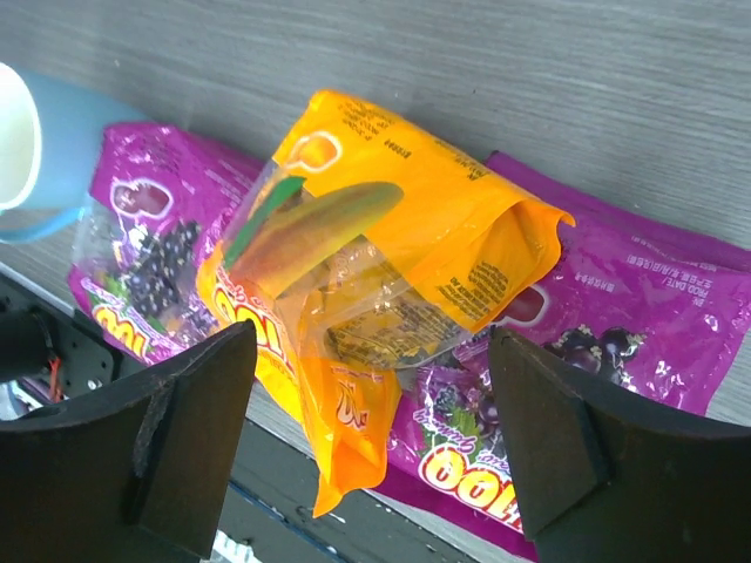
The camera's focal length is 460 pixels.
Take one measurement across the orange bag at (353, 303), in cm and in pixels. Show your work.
Actual size ≈ 11.1 cm
Edge pixels: (233, 220), (432, 357)
Apparent size = √((432 - 233)² + (357 - 220)²) = 242 px
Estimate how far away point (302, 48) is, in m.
0.293
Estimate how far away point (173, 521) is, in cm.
9.1
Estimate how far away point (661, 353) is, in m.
0.185
